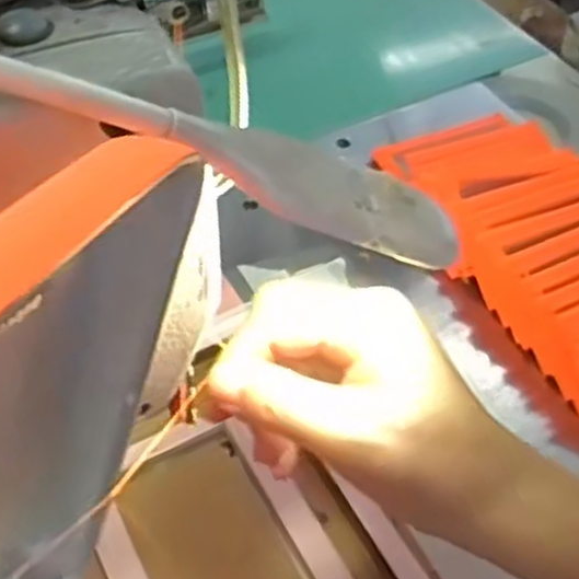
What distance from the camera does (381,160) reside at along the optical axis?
0.569 meters

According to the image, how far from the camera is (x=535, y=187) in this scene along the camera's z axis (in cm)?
52.3

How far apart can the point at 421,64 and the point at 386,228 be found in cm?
42.7

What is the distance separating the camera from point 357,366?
32.2 centimetres

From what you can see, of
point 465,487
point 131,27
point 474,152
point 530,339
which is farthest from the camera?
point 474,152

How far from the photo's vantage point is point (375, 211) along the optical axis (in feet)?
0.878

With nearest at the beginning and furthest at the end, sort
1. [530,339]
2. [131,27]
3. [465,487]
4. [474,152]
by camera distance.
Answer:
[131,27], [465,487], [530,339], [474,152]

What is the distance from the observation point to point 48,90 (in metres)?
0.209

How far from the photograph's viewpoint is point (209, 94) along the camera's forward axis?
0.622 m

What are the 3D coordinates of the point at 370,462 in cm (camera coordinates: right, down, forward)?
(2.7, 5.6, 30.6)

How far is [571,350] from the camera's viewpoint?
464 millimetres

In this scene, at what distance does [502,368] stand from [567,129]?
0.343m

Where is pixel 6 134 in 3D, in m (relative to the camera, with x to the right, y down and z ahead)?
(-0.070, -0.038, 0.211)

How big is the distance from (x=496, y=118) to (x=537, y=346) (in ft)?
0.615

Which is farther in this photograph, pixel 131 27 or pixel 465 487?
pixel 465 487

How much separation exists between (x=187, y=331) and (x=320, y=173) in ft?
0.241

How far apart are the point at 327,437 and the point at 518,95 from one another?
57.7 cm

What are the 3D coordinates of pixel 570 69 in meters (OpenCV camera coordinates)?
(0.273, -0.213, 0.827)

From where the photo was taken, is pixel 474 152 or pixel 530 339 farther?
pixel 474 152

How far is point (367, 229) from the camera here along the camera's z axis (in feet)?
0.855

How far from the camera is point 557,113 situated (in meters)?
0.783

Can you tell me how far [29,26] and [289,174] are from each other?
0.083m
